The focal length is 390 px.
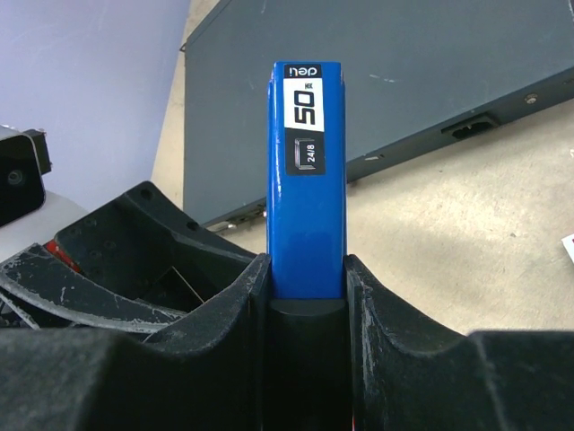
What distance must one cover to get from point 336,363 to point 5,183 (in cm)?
17.6

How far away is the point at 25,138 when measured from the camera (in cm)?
19.3

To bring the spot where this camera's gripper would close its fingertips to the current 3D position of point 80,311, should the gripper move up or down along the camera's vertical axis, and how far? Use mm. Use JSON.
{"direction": "down", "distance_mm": 21}

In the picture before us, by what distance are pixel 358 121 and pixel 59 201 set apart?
0.206 meters

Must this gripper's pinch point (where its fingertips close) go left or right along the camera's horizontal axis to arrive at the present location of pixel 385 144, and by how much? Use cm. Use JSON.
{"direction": "right", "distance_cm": 6.2}

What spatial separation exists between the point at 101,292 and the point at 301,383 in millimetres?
102

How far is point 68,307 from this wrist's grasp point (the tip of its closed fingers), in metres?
0.098

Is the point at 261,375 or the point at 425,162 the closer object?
the point at 261,375

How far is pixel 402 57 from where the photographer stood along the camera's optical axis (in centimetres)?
27.5

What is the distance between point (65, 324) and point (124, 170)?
0.630 m

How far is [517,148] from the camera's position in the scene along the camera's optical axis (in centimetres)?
24.7

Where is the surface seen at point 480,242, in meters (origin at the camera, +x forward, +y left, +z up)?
(0.258, -0.133, -0.019)

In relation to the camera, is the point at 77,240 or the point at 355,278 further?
the point at 77,240

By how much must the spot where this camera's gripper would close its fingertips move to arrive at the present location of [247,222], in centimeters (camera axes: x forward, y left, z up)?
(32.7, 5.6, 0.9)

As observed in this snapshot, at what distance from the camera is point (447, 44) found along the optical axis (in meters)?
0.248

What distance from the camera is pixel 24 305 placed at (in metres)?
0.168

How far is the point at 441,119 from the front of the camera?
24.4cm

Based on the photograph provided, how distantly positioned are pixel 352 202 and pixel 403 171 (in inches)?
2.27

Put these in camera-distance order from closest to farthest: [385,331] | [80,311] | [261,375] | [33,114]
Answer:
1. [385,331]
2. [261,375]
3. [80,311]
4. [33,114]

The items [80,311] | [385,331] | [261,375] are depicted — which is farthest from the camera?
[80,311]

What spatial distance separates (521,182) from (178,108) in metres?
0.577

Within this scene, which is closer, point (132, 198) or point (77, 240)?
point (77, 240)

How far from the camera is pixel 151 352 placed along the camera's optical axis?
0.141 feet

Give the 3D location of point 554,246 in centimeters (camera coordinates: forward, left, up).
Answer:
(22.3, -16.2, -1.9)

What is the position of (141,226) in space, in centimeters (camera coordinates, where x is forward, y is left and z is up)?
(21.6, 7.8, -0.6)

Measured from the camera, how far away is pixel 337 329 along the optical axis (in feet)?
0.370

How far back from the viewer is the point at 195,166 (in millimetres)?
502
